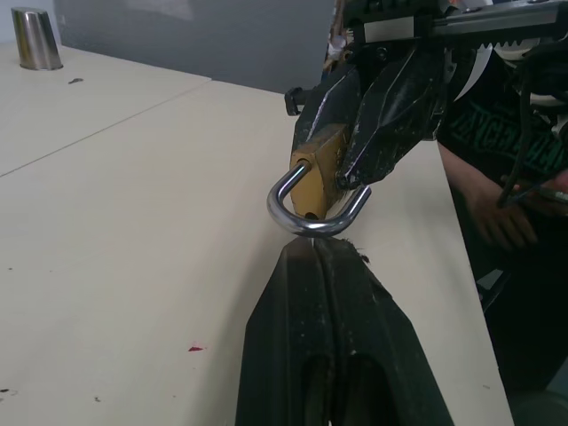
Query: From the camera, how far is the dark printed shirt at [506, 133]?
Result: 0.695 meters
Query: Between pixel [439, 209] and pixel [51, 38], which is further from where the shot was taken?
Result: pixel [51, 38]
Query: What distance separates the shackle at [312, 228] from the camera?
Result: 0.085 meters
Query: From where the camera stands, is pixel [451, 305] or pixel [468, 165] closer?
Result: pixel [451, 305]
Query: Of pixel [367, 302] and pixel [413, 256], which lies nearer to the camera?
Result: pixel [367, 302]
Query: How far does pixel [152, 119] lie from the point of view of this shot?
Result: 0.422 meters
Query: Please determine how far apart pixel [367, 302] and the dark printed shirt at [506, 133] are.
Result: 0.783 meters
